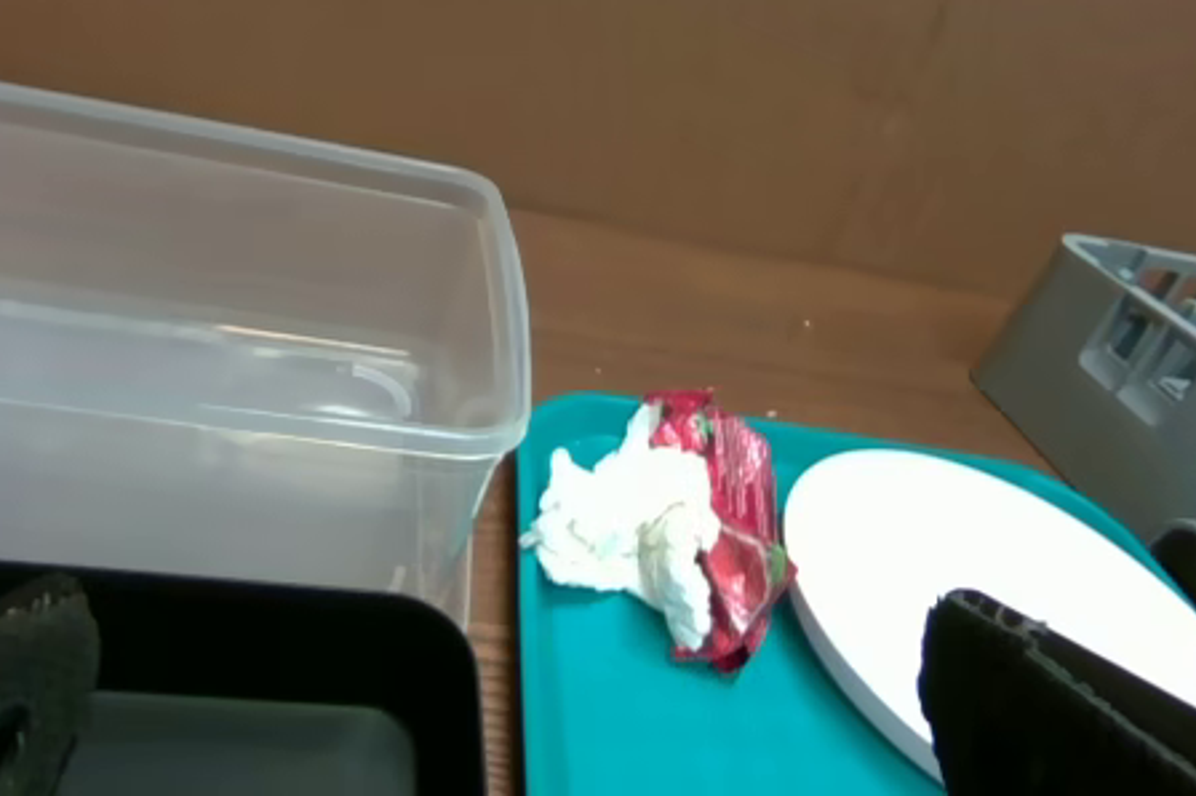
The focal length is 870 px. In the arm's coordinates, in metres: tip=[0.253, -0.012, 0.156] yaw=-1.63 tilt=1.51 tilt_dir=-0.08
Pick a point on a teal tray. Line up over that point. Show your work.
Teal tray: pixel (644, 727)
Going straight down, the gripper lands: below the image
Error right in the image ≈ 0.085 m
Error up in the image ≈ 0.112 m
Image right, in the arm's axes = (cos(yaw), sin(yaw)) = (cos(-1.63), sin(-1.63)) = (-0.059, -0.998)
Image up, in the arm's axes = (-sin(yaw), cos(yaw)) = (0.998, -0.059)
Move = error right × image right + error up × image up = 0.085 × (-0.059, -0.998) + 0.112 × (0.998, -0.059) = (0.107, -0.091) m
Goal = tip + move = (0.253, -0.012) + (0.107, -0.091) = (0.360, -0.103) m
Distance to move = √(0.107² + (-0.091)²) = 0.140 m
Lined up before moving (within 0.02 m)? 0.140 ≥ 0.02, so no
